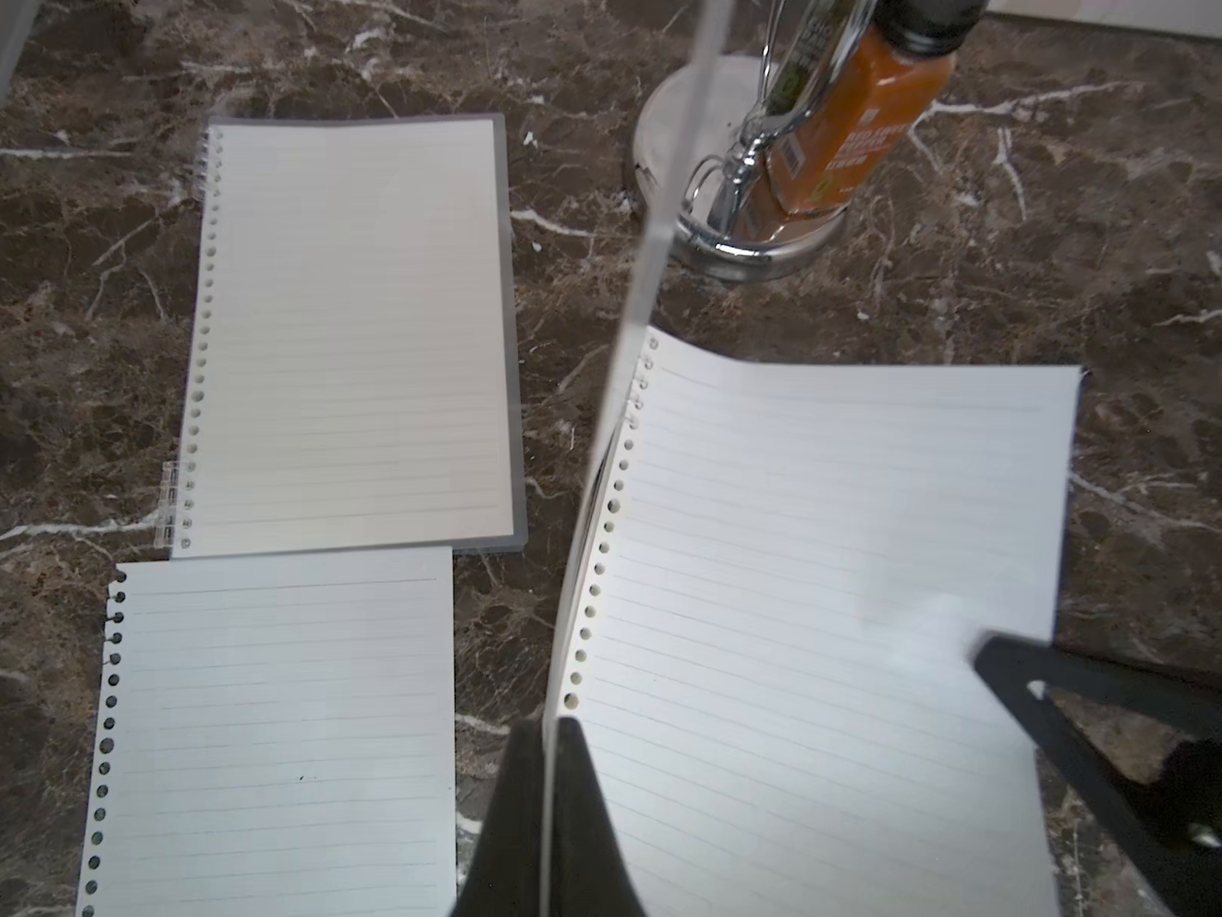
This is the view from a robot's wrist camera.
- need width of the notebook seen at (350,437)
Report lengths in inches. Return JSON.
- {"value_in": 7.3}
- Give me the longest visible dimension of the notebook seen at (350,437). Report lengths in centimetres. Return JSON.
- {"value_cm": 25.9}
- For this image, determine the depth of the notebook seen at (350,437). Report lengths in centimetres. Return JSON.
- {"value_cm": 28.3}
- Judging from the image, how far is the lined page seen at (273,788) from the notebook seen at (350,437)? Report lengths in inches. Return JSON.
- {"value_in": 6.5}
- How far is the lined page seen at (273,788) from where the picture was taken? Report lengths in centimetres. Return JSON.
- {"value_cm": 24.9}
